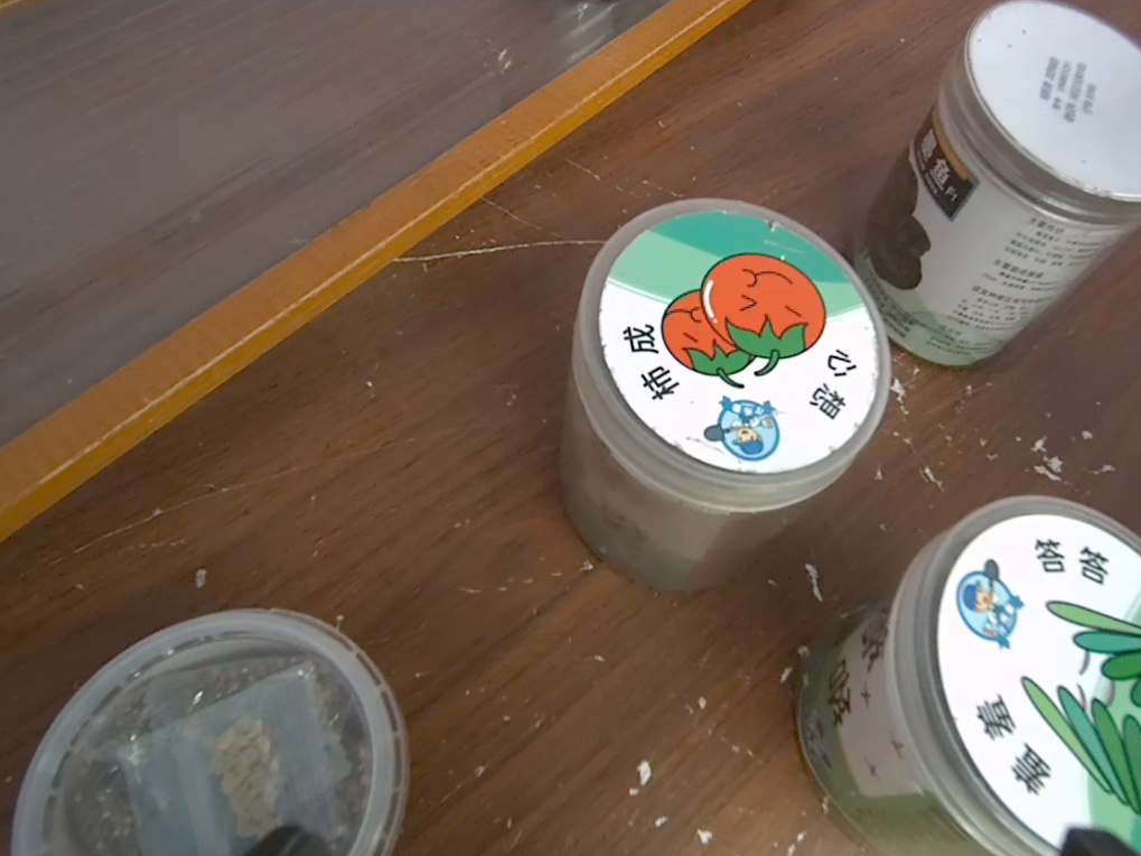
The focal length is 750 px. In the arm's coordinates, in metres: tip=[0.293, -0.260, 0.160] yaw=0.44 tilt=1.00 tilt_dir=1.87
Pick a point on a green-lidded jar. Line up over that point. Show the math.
Green-lidded jar: pixel (1020, 709)
Spot straight below the gripper: (576, 846)
Offset right in the picture ≈ 0.091 m
Offset up in the picture ≈ 0.024 m
Picture right, in the arm's axes = (cos(yaw), sin(yaw)) = (cos(0.44), sin(0.44)) = (0.905, 0.426)
Picture up, in the arm's axes = (-sin(yaw), cos(yaw)) = (-0.426, 0.905)
Move = offset right × picture right + offset up × picture up = 0.091 × (0.905, 0.426) + 0.024 × (-0.426, 0.905) = (0.072, 0.060) m
Target = tip + move = (0.293, -0.260) + (0.072, 0.060) = (0.365, -0.200) m
Distance to move = √(0.072² + 0.060²) = 0.094 m
Lined up before the move (within 0.02 m)? 0.094 ≥ 0.02, so no
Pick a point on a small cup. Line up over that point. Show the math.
Small cup: pixel (729, 364)
Spot straight below the gripper: (576, 846)
Offset right in the picture ≈ 0.024 m
Offset up in the picture ≈ 0.098 m
Picture right, in the arm's axes = (cos(yaw), sin(yaw)) = (cos(0.44), sin(0.44)) = (0.905, 0.426)
Picture up, in the arm's axes = (-sin(yaw), cos(yaw)) = (-0.426, 0.905)
Move = offset right × picture right + offset up × picture up = 0.024 × (0.905, 0.426) + 0.098 × (-0.426, 0.905) = (-0.020, 0.099) m
Target = tip + move = (0.293, -0.260) + (-0.020, 0.099) = (0.273, -0.161) m
Distance to move = √((-0.020)² + 0.099²) = 0.101 m
Lined up before the move (within 0.02 m)? 0.101 ≥ 0.02, so no
